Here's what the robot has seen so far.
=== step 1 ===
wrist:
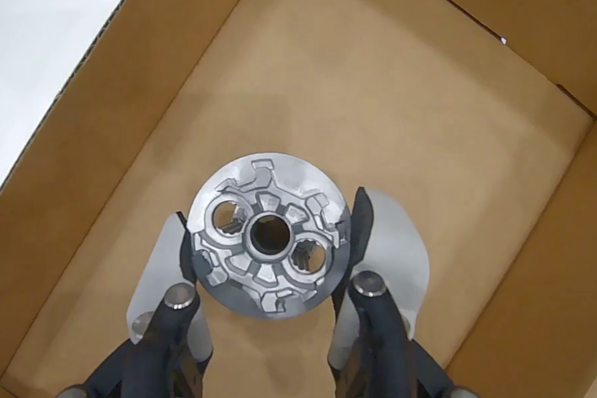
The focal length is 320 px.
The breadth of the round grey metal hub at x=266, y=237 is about 2 inches.
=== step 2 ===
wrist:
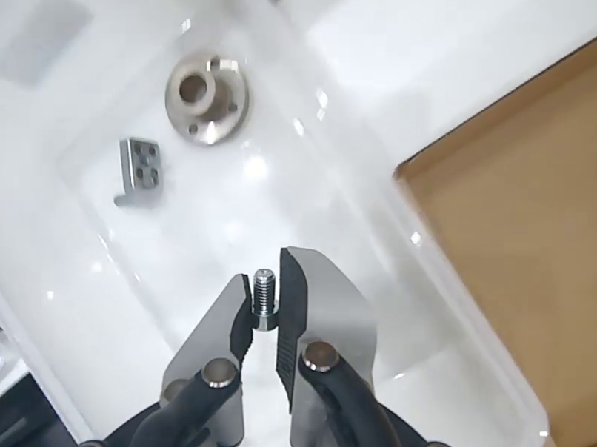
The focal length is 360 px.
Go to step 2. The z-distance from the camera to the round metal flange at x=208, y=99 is 9 inches.
